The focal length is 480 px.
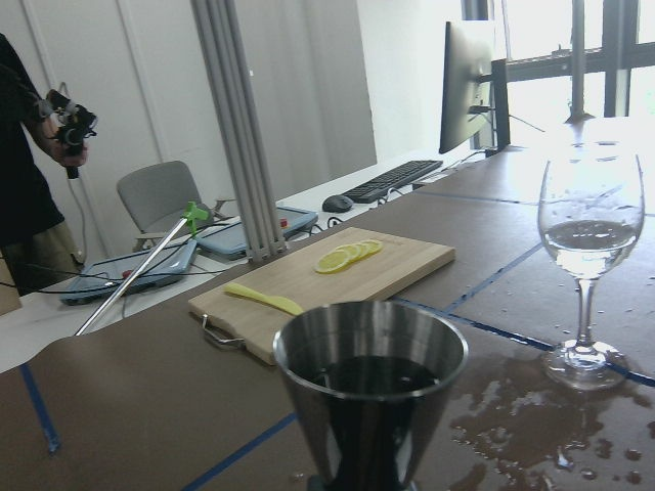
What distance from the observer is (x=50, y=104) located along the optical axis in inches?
47.00

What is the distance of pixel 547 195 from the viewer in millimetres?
383

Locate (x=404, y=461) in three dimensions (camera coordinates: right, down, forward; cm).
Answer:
(3.0, 8.4, 18.6)

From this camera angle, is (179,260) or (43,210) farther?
(43,210)

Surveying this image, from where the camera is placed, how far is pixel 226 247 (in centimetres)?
120.8

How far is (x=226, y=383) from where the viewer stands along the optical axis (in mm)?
519

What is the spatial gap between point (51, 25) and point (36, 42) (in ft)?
0.369

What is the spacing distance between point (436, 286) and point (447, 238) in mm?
168

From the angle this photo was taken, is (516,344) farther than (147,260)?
No

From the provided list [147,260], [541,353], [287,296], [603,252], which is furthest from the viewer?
[147,260]

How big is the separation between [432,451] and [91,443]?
0.329 m

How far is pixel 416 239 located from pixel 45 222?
3.972ft

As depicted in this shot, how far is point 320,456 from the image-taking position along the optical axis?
7.49 inches

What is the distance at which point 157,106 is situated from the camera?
2554mm

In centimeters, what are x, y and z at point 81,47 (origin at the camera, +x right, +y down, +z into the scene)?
(-119.4, -97.2, 229.5)

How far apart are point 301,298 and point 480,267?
25.0 centimetres

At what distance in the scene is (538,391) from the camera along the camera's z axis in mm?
415

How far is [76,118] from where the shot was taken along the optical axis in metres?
1.230

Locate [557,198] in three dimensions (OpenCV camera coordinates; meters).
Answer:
(0.180, -0.039, 0.374)

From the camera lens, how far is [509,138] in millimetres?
1317

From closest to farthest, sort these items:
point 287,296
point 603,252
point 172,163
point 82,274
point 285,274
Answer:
point 603,252 → point 287,296 → point 285,274 → point 82,274 → point 172,163

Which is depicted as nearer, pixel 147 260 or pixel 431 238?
pixel 431 238

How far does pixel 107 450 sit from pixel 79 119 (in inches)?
40.85
